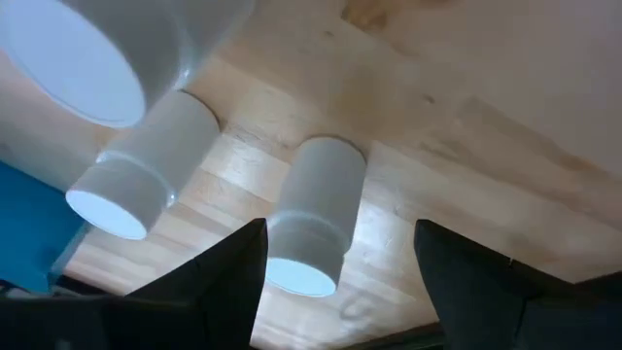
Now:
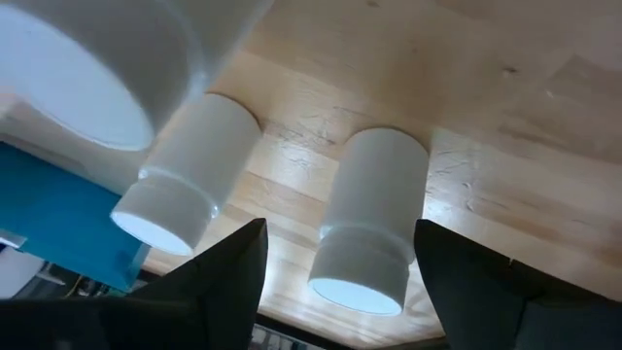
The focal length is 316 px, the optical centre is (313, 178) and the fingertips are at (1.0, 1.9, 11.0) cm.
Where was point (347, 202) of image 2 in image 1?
[300, 196]
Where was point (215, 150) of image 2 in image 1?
[178, 143]
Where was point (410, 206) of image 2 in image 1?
[351, 205]
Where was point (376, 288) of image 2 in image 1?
[317, 269]
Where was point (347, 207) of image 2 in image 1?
[300, 201]
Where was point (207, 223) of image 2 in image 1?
[163, 210]
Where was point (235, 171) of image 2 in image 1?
[194, 165]
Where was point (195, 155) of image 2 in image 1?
[159, 145]
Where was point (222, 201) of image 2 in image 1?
[178, 192]
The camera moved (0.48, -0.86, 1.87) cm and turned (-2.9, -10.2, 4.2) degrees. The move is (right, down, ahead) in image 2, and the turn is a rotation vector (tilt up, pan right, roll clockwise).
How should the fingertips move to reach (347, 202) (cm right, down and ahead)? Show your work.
Same point in image 1: (300, 196)
Lens distortion: small
Without the rotation = (300, 196) rotated by (2.9, 10.2, -4.2) degrees = (357, 179)
Shift in y = 179 - 202 = -23 px
Pixels from centre = 179 - 178 = 1 px
Depth = (focal length * move down - pixels from centre * move ahead) / shift = (316 * (-0.86) - 1 * 1.87) / (-23) = (-271.76 - 1.87) / (-23) = -273.63 / (-23) = 11.9 cm
Right of the camera = (x - centre x) * depth / focal length = (347 - 313) * 11.9 / 316 = 1.3 cm
Down from the camera = (y - centre y) * depth / focal length = (202 - 178) * 11.9 / 316 = 0.9 cm
Offset = (right, down, depth) - fingertips = (1.3, 0.9, 11.9) - (1.0, 1.9, 11.0) = (0.3, -1.0, 0.9) cm
Between the fingers? maybe
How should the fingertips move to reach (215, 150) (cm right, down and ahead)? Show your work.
Same point in image 1: (178, 143)
Lens distortion: small
Without the rotation = (178, 143) rotated by (2.9, 10.2, -4.2) degrees = (237, 137)
Shift in x = 237 - 215 = 22 px
Pixels from centre = 237 - 313 = -76 px
Depth = (focal length * move right - pixels from centre * move ahead) / shift = (316 * 0.48 - (-76) * 1.87) / 22 = (151.68 - (-142.12)) / 22 = 293.8 / 22 = 13.4 cm
Right of the camera = (x - centre x) * depth / focal length = (215 - 313) * 13.4 / 316 = -4.2 cm
Down from the camera = (y - centre y) * depth / focal length = (150 - 178) * 13.4 / 316 = -1.2 cm
Offset = (right, down, depth) - fingertips = (-4.2, -1.2, 13.4) - (1.0, 1.9, 11.0) = (-5.2, -3.1, 2.4) cm
Between the fingers? no
